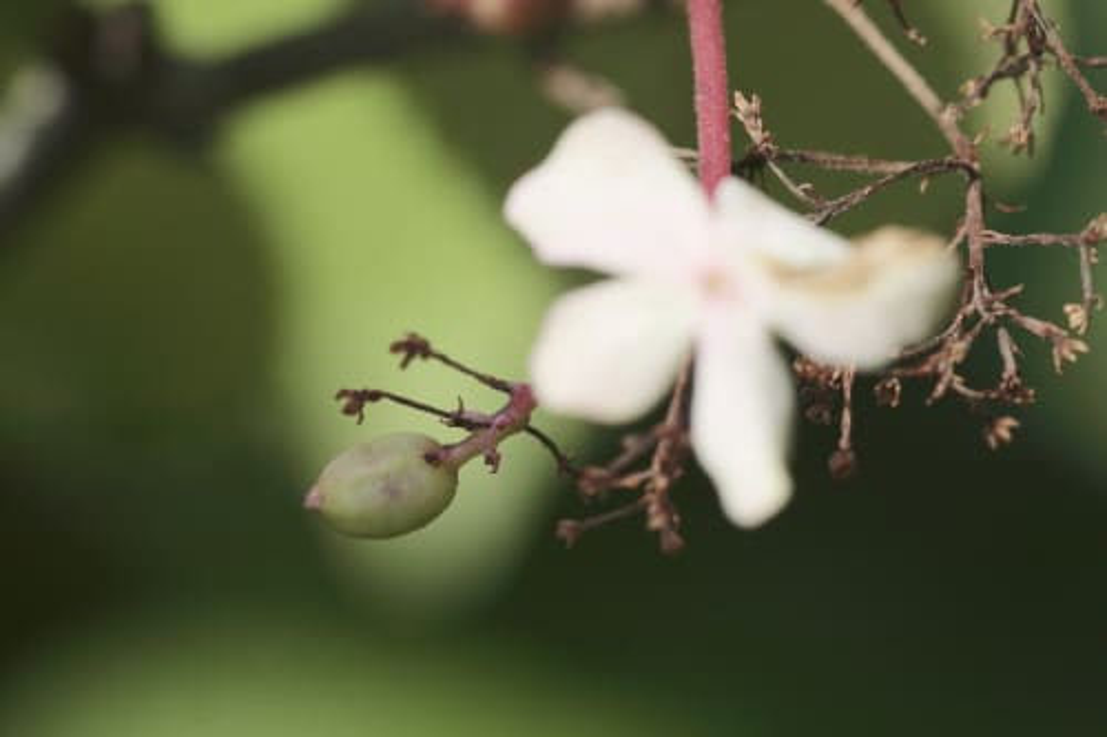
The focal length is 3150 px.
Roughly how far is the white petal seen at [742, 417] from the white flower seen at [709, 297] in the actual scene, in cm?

0.9 cm

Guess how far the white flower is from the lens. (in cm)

19.8 cm

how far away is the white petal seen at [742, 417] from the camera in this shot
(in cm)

19.4 cm

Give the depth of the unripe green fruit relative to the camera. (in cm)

20.5 cm

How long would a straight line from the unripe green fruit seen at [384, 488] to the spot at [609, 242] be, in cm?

2.3 cm

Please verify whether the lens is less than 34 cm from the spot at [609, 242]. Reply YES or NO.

YES

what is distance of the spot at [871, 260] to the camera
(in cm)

19.2 cm

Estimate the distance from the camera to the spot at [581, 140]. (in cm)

19.7 cm

